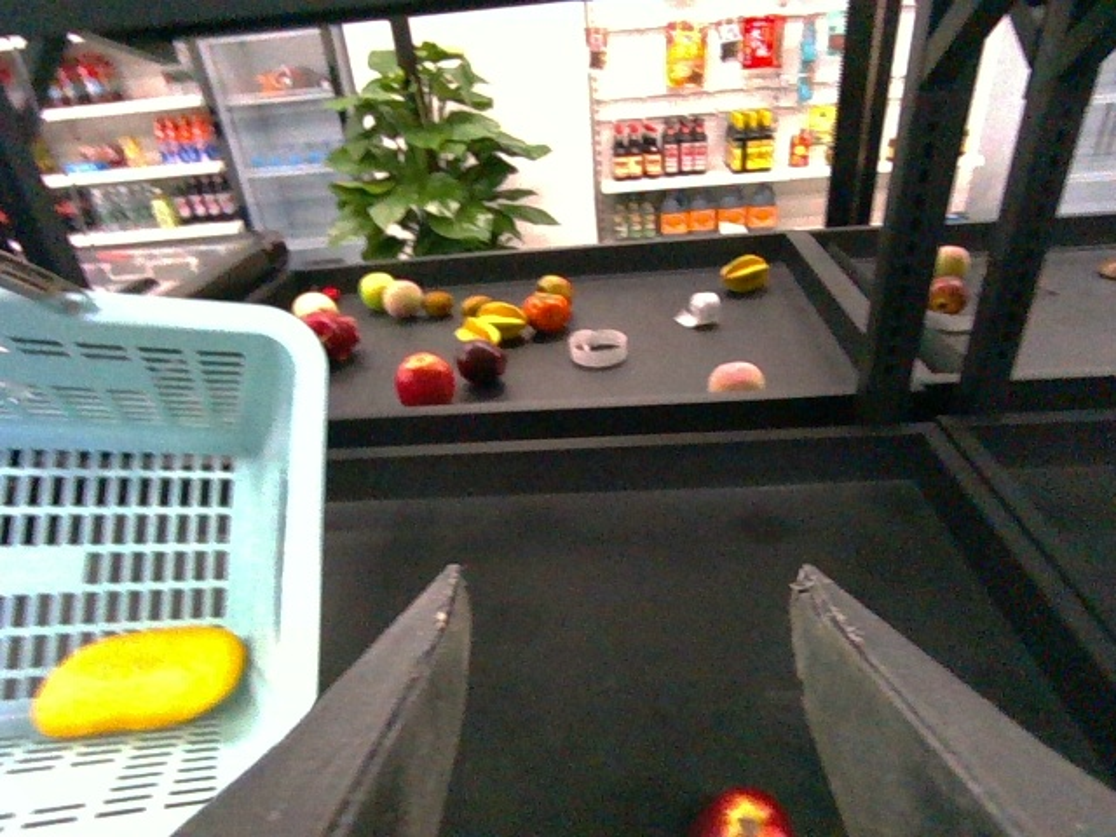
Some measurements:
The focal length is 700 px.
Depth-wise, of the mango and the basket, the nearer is the mango.
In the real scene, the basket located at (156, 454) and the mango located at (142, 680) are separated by 169 millimeters, point to point.
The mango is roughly 64 millimeters across.
